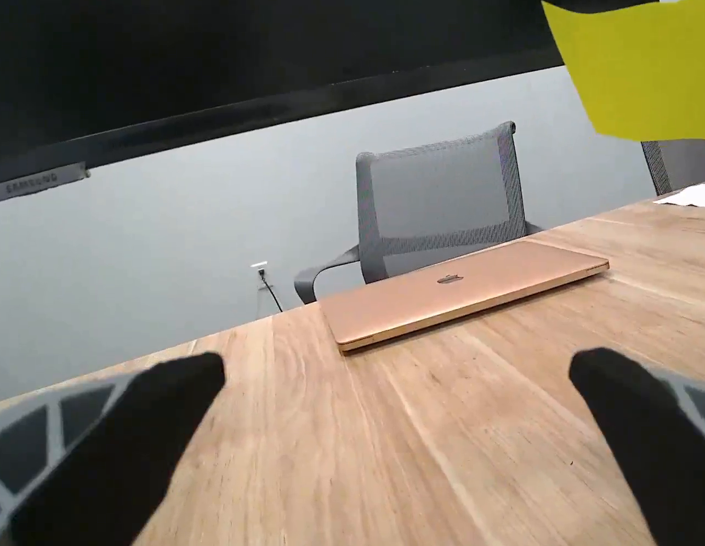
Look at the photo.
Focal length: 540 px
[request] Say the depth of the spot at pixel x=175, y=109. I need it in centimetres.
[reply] about 24.4 cm
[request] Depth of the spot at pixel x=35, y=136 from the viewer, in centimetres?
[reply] about 22.6 cm
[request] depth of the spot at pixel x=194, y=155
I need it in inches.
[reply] about 95.6 in
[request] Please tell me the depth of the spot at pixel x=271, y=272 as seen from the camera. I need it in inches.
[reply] about 100.4 in
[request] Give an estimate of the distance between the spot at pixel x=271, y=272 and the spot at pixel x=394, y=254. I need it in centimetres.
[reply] about 123.4 cm
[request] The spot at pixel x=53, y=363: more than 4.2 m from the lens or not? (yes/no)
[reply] no
